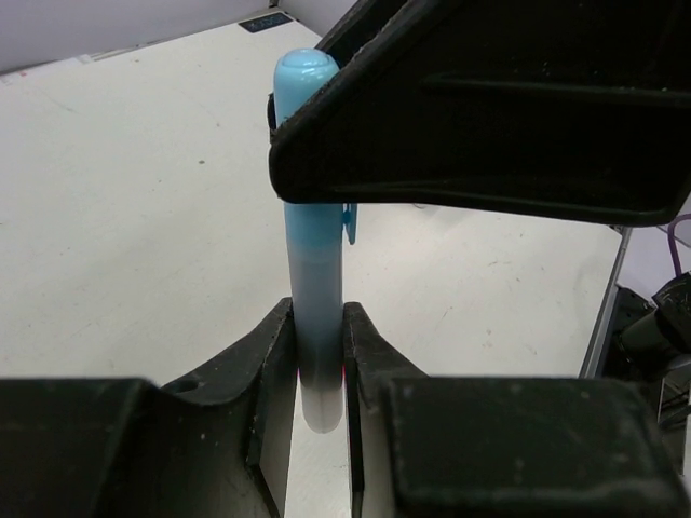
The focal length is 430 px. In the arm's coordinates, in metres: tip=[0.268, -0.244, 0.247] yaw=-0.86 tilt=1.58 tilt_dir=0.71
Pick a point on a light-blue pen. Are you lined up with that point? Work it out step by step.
Light-blue pen: at (313, 269)
Spot straight below the gripper: (249, 470)
Gap right in the image: about -0.012 m, after correcting for the viewing angle (in raw pixels, the point is right of the landing spot)
Gap up in the image: about -0.012 m, after correcting for the viewing angle (in raw pixels, the point is above the landing spot)
Image right, in the arm's axes = (cos(yaw), sin(yaw)) = (cos(-0.86), sin(-0.86)) = (0.652, -0.758)
Image up, in the arm's axes = (-sin(yaw), cos(yaw)) = (0.758, 0.652)
Move = gap right * image right + gap up * image up = -0.012 * (0.652, -0.758) + (-0.012) * (0.758, 0.652) = (-0.017, 0.001) m
Goal = tip + move = (0.268, -0.244) + (-0.017, 0.001) = (0.251, -0.243) m
Distance to move = sqrt((-0.017)^2 + 0.001^2) = 0.017 m
Lined up (within 0.02 m)? 0.017 < 0.02, so yes
